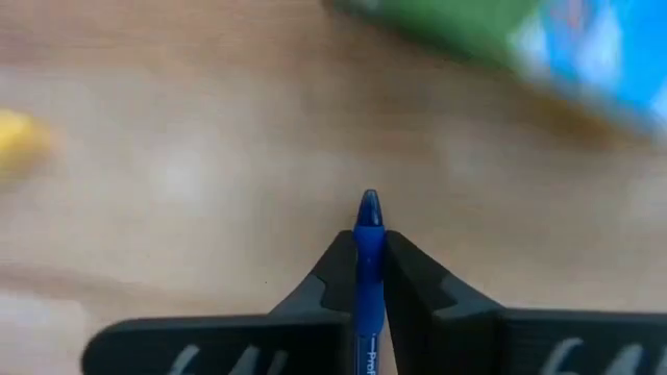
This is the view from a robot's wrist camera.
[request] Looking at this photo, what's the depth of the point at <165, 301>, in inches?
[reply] Close to 5.1 in.
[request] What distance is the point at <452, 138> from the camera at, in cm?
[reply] Approximately 10.7 cm.
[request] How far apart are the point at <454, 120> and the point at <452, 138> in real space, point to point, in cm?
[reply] About 0.6 cm.
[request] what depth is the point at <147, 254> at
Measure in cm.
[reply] Somewhere near 12.9 cm.
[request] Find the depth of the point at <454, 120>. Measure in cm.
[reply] Its depth is about 10.7 cm.
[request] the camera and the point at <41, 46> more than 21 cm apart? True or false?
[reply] false
